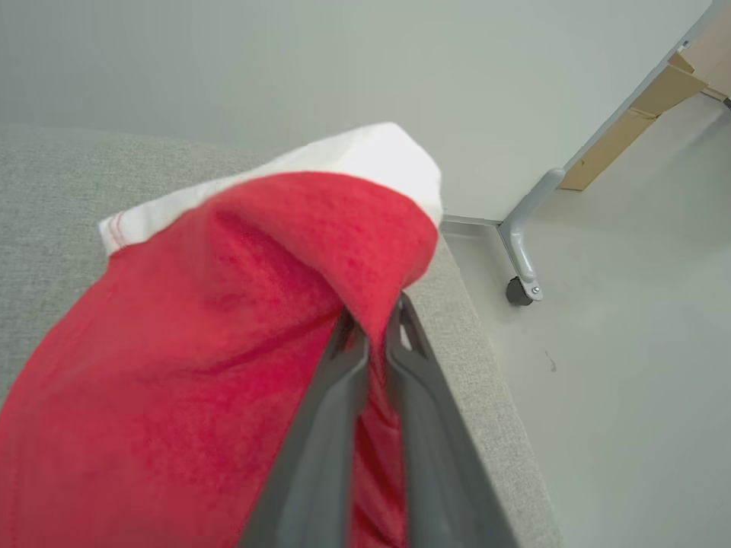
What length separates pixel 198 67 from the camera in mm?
470

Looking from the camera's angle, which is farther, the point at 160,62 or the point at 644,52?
the point at 644,52

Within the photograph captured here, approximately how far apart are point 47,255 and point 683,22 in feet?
2.747

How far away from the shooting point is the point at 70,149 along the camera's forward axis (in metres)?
0.233

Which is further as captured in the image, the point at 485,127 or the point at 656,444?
the point at 656,444

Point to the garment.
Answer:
[202, 357]

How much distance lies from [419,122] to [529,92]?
0.187 metres

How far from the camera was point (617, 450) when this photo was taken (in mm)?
700

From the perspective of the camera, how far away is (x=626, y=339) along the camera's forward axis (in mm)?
866

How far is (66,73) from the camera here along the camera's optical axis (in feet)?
1.441

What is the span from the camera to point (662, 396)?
0.808 meters

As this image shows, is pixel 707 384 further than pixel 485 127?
Yes

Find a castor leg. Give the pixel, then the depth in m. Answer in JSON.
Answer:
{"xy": [518, 291], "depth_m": 0.800}

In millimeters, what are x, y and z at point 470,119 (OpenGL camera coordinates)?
(177, 261, -631)

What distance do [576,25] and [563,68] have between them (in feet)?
0.215

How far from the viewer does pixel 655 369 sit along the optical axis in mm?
843

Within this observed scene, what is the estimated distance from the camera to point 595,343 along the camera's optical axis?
2.706ft

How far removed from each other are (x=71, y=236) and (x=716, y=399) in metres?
1.201

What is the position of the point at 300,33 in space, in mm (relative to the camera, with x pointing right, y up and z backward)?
(-81, 302, -463)
